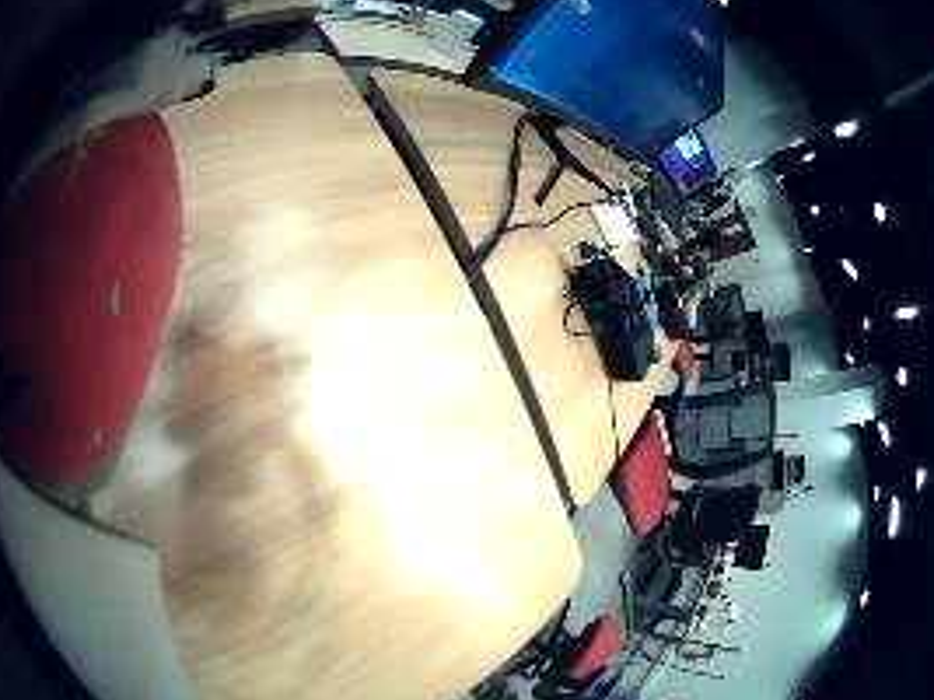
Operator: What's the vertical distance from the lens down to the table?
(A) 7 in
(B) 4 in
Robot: A
